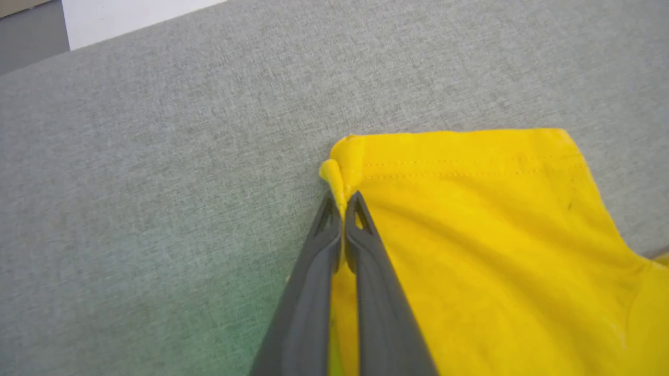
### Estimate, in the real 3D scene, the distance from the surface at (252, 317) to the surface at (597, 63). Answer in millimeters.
188 mm

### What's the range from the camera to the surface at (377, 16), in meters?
0.115 m

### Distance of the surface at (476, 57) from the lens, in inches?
4.4 in

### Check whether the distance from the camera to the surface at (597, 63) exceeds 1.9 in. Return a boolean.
True

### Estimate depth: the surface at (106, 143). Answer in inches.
3.9 in

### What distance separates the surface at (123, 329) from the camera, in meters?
0.089 m

